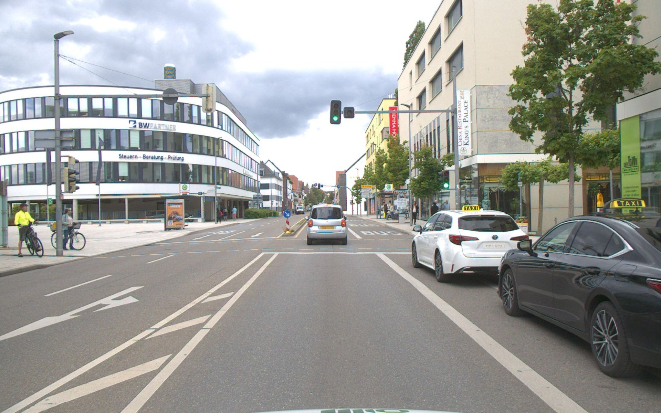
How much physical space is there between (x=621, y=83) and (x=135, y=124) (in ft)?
200

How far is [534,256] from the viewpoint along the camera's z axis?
23.5ft

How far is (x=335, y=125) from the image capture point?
82.7 feet

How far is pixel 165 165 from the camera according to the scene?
6843 cm

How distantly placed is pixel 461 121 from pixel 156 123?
1815 inches

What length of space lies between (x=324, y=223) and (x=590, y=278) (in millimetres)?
16429

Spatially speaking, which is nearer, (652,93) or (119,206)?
(652,93)

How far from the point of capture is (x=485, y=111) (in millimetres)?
31292

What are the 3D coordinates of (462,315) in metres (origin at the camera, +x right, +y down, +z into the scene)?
(1.80, 1.52, 7.91)

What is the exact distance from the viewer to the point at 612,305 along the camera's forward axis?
17.0 feet

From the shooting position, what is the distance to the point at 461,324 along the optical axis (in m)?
7.27

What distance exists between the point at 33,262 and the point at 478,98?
2341 cm

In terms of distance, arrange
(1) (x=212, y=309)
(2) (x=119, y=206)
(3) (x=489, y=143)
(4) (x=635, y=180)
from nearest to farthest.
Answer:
(1) (x=212, y=309)
(4) (x=635, y=180)
(3) (x=489, y=143)
(2) (x=119, y=206)

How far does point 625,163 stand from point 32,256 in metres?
20.3

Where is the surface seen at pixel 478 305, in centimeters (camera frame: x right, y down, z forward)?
(226, 154, 878)

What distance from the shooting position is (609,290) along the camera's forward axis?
516 centimetres

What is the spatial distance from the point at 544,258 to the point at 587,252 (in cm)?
90

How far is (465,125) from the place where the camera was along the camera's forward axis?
32.2 m

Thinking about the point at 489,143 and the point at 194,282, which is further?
the point at 489,143

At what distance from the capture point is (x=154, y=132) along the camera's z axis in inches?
2655

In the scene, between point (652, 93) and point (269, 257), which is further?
point (269, 257)

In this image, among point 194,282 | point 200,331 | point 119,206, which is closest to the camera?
point 200,331

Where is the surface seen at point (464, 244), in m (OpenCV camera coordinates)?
(2.47, 0.75, 10.67)
